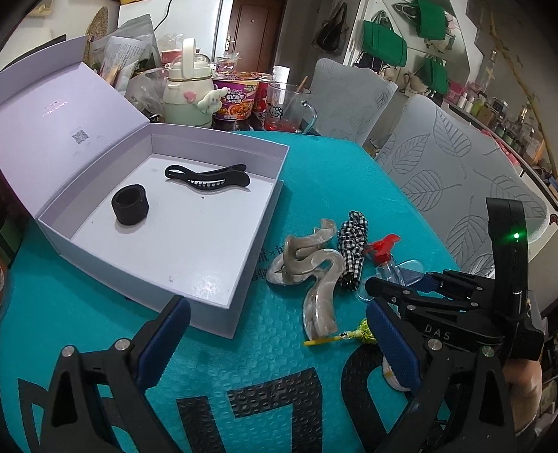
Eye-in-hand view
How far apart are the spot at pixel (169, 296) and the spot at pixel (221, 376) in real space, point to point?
roughly 7.1 centimetres
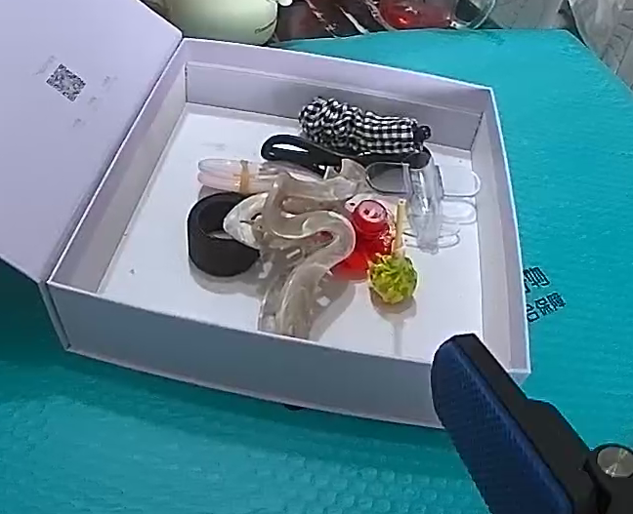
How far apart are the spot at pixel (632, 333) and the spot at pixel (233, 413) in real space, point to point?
roughly 24.8 centimetres
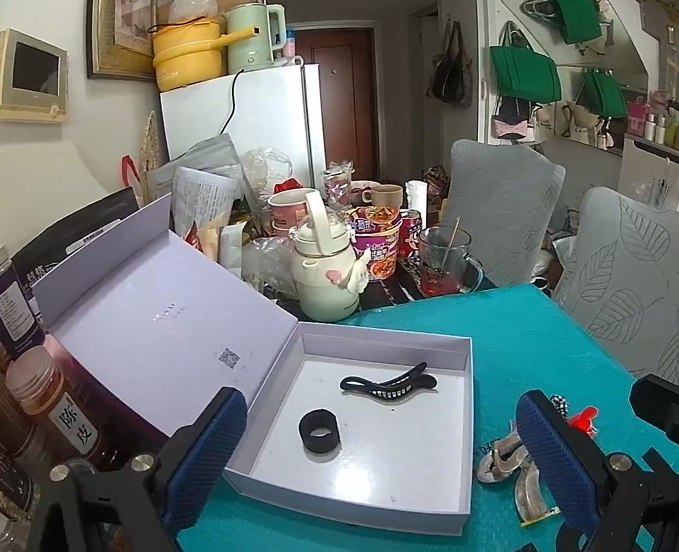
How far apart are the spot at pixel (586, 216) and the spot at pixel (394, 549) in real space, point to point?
roughly 61.8 centimetres
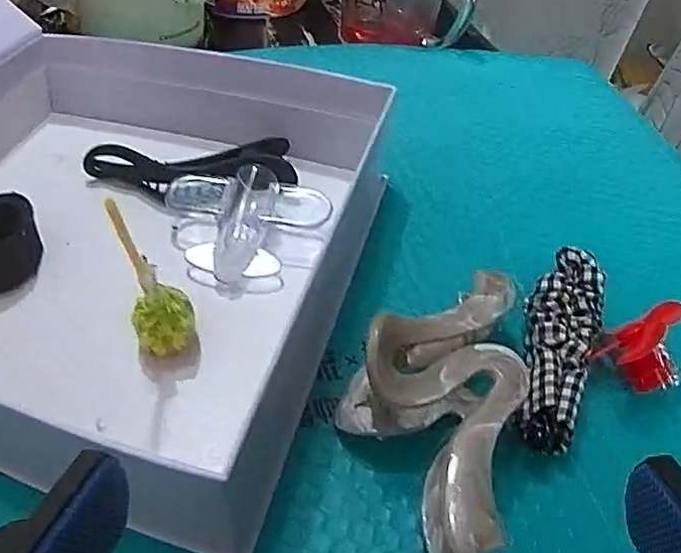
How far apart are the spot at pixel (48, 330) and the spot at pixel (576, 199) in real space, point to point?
roughly 28.2 centimetres
